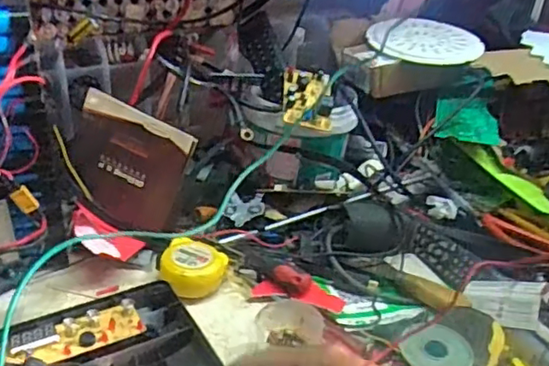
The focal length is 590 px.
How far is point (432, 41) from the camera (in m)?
0.76
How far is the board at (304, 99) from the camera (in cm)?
69.6
